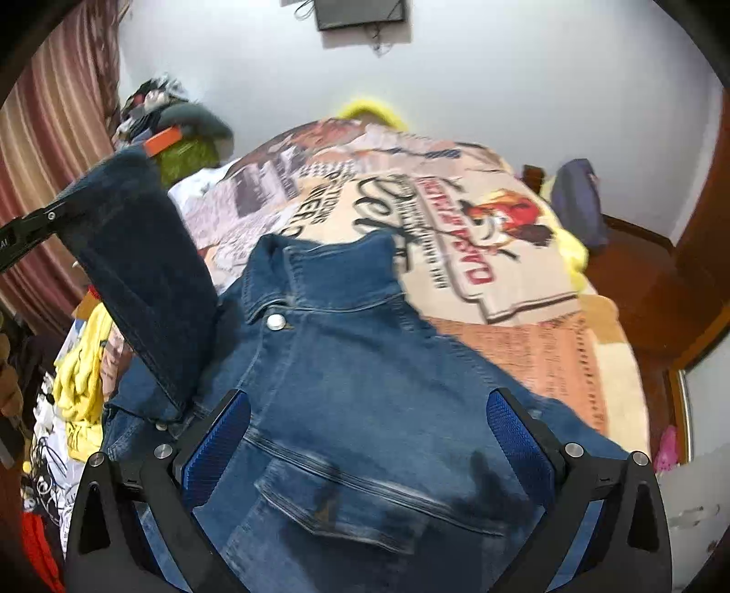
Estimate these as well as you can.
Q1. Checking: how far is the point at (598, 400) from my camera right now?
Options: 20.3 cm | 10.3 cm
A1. 20.3 cm

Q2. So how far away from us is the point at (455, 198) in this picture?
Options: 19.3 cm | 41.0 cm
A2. 41.0 cm

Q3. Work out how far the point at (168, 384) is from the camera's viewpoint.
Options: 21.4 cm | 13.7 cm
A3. 21.4 cm

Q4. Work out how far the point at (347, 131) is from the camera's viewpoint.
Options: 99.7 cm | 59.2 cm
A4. 59.2 cm

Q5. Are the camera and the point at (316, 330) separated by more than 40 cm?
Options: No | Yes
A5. No

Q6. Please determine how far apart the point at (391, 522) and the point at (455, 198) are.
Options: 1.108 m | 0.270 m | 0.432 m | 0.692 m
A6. 0.432 m

